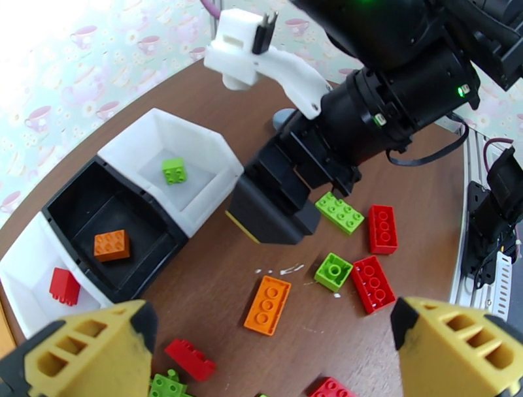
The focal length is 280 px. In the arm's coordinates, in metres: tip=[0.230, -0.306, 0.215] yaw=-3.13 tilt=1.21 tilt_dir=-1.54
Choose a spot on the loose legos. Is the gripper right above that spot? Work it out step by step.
Loose legos: at (268, 303)
Where the gripper would land: (277, 366)
Gap right in the picture ≈ -0.009 m
Gap up in the picture ≈ 0.072 m
Picture right, in the arm's axes = (cos(yaw), sin(yaw)) = (cos(-3.13), sin(-3.13)) = (-1.000, -0.012)
Picture up, in the arm's axes = (-sin(yaw), cos(yaw)) = (0.012, -1.000)
Move = gap right × picture right + gap up × picture up = -0.009 × (-1.000, -0.012) + 0.072 × (0.012, -1.000) = (0.010, -0.072) m
New position = tip + move = (0.230, -0.306) + (0.010, -0.072) = (0.240, -0.378) m
Length of the move = √(0.010² + (-0.072)²) = 0.073 m
Lined up (within 0.02 m)? 0.073 ≥ 0.02, so no
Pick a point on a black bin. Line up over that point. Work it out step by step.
Black bin: at (78, 215)
Where the gripper would land: (277, 366)
Gap right in the picture ≈ -0.285 m
Gap up in the picture ≈ 0.167 m
Picture right, in the arm's axes = (cos(yaw), sin(yaw)) = (cos(-3.13), sin(-3.13)) = (-1.000, -0.012)
Picture up, in the arm's axes = (-sin(yaw), cos(yaw)) = (0.012, -1.000)
Move = gap right × picture right + gap up × picture up = -0.285 × (-1.000, -0.012) + 0.167 × (0.012, -1.000) = (0.287, -0.164) m
New position = tip + move = (0.230, -0.306) + (0.287, -0.164) = (0.517, -0.470) m
Length of the move = √(0.287² + (-0.164)²) = 0.331 m
Lined up before moving (within 0.02 m)? 0.331 ≥ 0.02, so no
